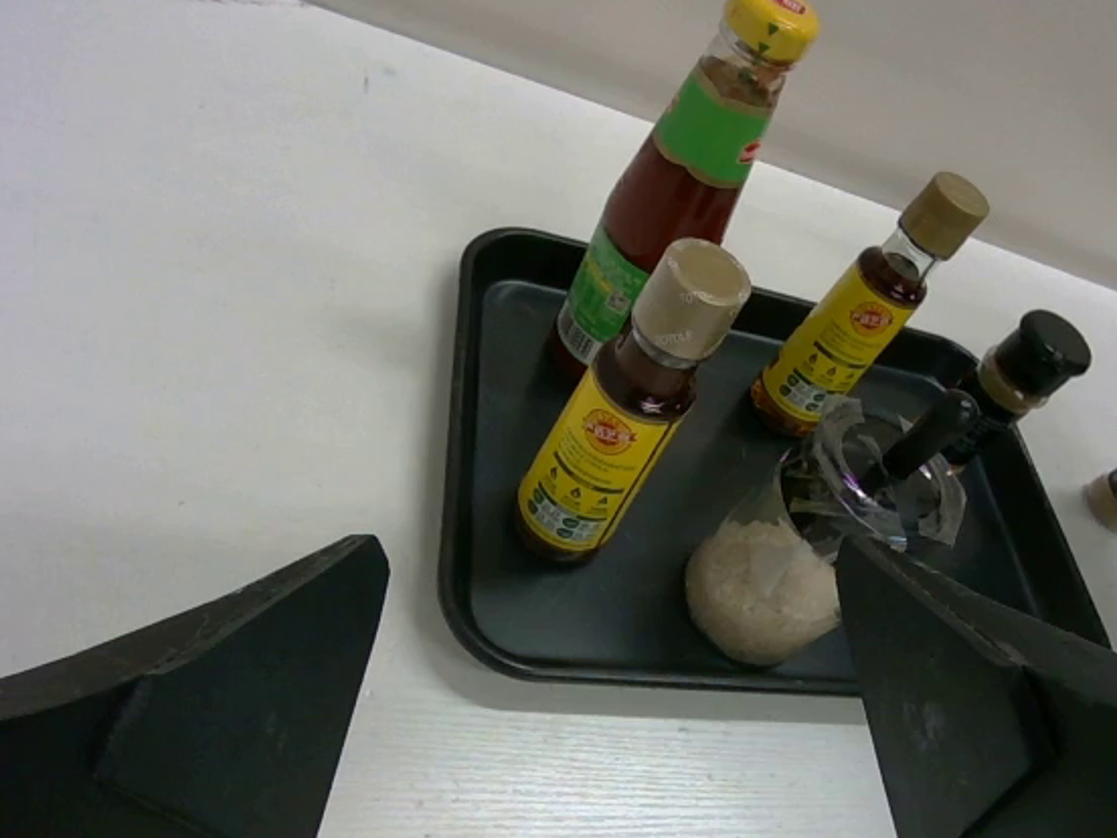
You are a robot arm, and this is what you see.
<question>Report the depth value at the amber yellow-labelled bottle seen at (879, 292). Use inches. Answer in JSON.</question>
<answer>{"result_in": 14.1}</answer>
<question>Please estimate the real-world length of the amber yellow-labelled bottle seen at (879, 292), taking its longest visible dimension. Use inches. Answer in JSON.</question>
<answer>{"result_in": 6.0}</answer>
<question>When you look at this photo, can you tell me which of the two, the black tray seen at (610, 622) or the yellow cap seen at (771, 19), is positioned farther away from the camera that took it? Answer in JSON.</question>
<answer>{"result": "black tray"}</answer>
<question>how far apart the amber yellow-labelled bottle seen at (879, 292) and the black tray seen at (610, 622)
Use inches. Answer in JSON.</question>
<answer>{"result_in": 7.5}</answer>
<question>Give me the width of the amber yellow-labelled bottle seen at (879, 292), please. Use inches. Answer in JSON.</question>
<answer>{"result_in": 1.4}</answer>
